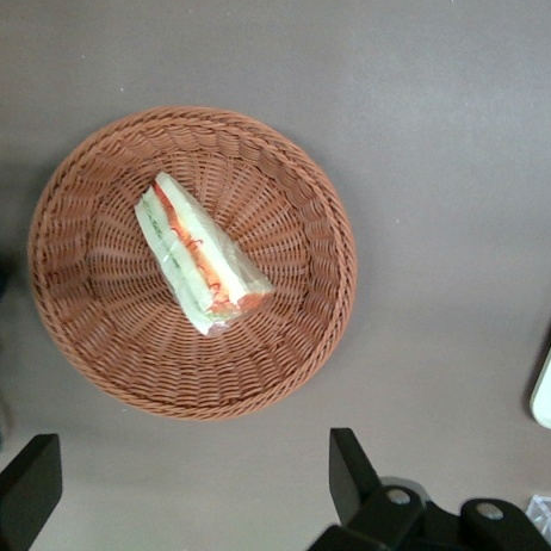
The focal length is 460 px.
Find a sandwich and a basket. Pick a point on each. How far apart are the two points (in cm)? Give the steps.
Sandwich: at (199, 254), depth ~ 37.2 cm
Basket: at (79, 347), depth ~ 42.9 cm
Gap across the image ~ 14.7 cm
Depth gap = 42.9 - 37.2 = 5.7 cm
Distance = sqrt(gap across the image**2 + depth gap**2) = sqrt(14.7**2 + 5.7**2) = 15.8 cm
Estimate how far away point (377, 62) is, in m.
0.417
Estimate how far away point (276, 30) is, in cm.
41.0
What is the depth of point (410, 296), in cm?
47.6
